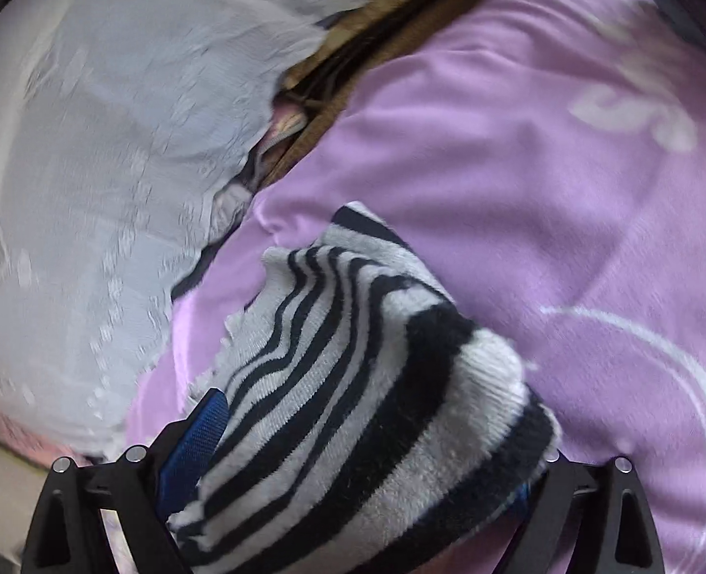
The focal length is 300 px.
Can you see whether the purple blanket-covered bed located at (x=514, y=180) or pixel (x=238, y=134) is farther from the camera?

pixel (x=238, y=134)

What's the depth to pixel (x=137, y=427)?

43.1 cm

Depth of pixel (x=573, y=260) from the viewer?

8.7 cm

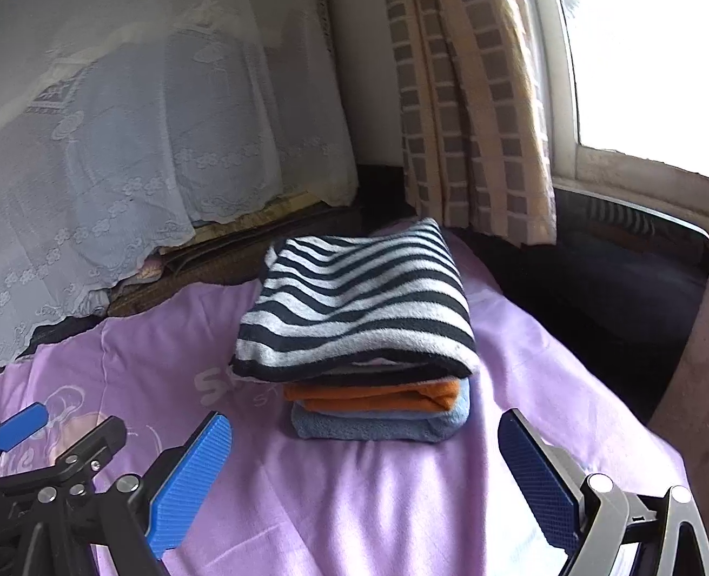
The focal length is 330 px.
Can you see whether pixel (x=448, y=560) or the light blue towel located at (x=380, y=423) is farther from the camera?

the light blue towel located at (x=380, y=423)

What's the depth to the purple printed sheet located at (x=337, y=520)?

22.8 cm

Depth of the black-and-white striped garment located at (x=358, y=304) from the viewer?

27.9 cm

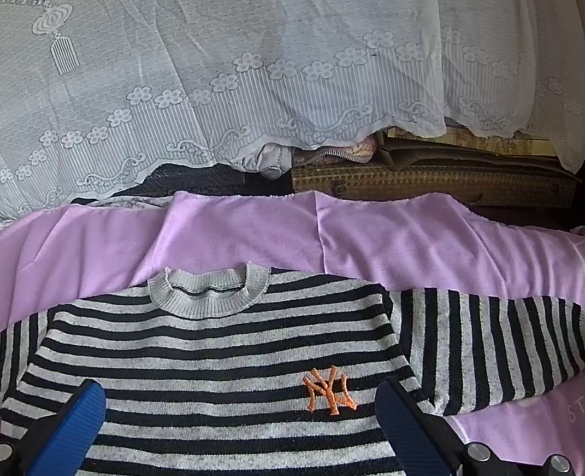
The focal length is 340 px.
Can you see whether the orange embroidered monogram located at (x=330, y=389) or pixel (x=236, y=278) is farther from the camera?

pixel (x=236, y=278)

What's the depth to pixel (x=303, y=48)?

52.4 cm

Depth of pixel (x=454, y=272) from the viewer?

38.3 cm

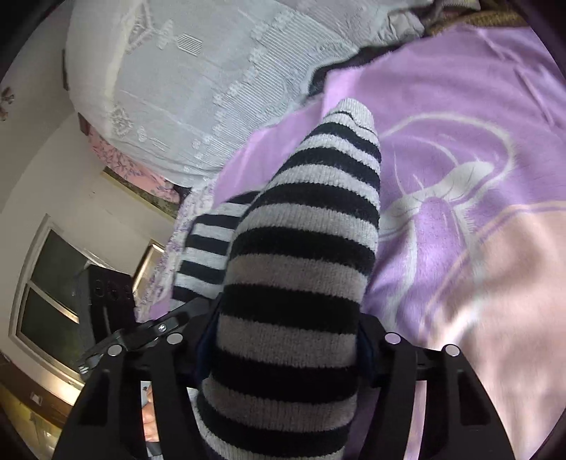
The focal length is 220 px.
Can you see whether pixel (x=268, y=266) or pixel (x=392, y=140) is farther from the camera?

pixel (x=392, y=140)

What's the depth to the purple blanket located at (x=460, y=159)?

10.4 cm

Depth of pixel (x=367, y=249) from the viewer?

8.6 cm

